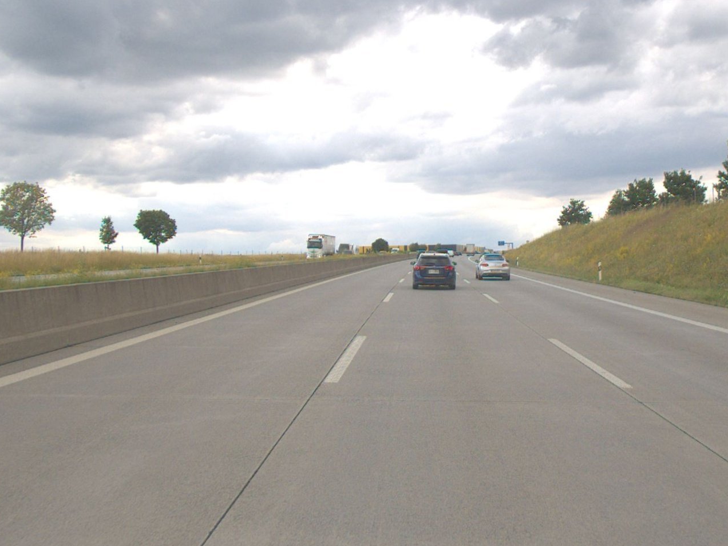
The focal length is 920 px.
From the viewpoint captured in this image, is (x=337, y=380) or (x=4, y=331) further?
(x=4, y=331)

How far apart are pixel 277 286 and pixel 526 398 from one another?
26713 mm

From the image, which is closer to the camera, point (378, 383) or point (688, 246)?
point (378, 383)

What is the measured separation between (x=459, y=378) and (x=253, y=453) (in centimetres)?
452

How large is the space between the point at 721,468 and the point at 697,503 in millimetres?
1008

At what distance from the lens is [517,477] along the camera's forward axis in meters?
6.29

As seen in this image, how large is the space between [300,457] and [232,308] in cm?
1751

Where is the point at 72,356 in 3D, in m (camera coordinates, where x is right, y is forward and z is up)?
(-4.06, 13.35, -1.11)

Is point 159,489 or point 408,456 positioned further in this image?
point 408,456

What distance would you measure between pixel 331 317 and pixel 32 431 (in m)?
13.4

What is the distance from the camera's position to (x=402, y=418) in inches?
335

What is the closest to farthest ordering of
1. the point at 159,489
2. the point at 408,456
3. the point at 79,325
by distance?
the point at 159,489 → the point at 408,456 → the point at 79,325

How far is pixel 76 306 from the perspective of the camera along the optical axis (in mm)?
15512

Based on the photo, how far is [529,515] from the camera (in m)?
5.42

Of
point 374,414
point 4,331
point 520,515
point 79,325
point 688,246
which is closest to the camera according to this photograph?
point 520,515

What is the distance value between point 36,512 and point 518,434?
3.92 metres

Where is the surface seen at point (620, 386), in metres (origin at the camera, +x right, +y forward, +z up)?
(2.92, 10.36, -1.23)

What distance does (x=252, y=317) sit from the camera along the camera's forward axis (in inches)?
840

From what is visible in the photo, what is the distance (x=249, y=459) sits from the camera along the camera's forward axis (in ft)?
22.6

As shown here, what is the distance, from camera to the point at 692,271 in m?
44.6

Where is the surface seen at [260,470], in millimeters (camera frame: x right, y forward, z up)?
(-713, 6519, -1297)

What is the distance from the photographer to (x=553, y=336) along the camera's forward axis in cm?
1654

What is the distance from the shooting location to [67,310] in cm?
1510
